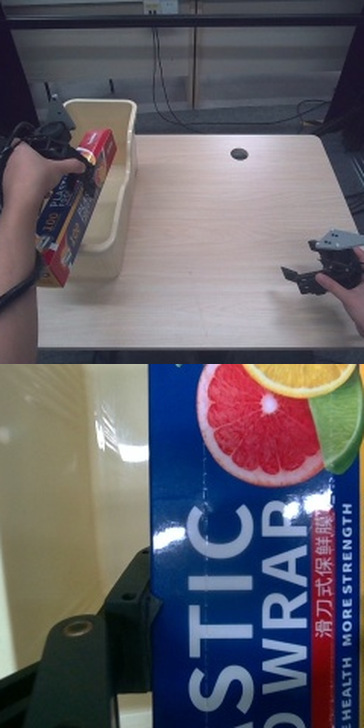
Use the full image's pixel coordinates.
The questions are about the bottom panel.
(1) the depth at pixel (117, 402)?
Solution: 27.9 cm
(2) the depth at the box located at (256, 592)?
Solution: 7.7 cm
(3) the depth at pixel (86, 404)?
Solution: 27.3 cm
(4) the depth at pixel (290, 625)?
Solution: 7.6 cm
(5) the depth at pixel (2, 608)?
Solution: 15.0 cm
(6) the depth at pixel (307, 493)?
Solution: 7.5 cm
